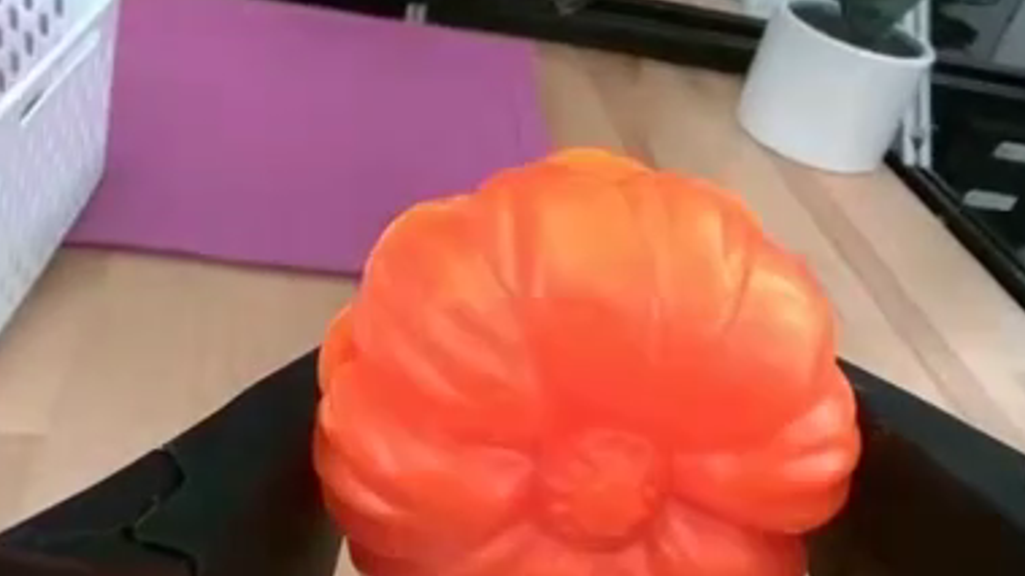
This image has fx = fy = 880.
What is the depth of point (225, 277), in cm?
31.5
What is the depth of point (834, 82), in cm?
48.9
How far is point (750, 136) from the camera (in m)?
0.529
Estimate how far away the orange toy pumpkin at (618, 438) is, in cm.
8.0
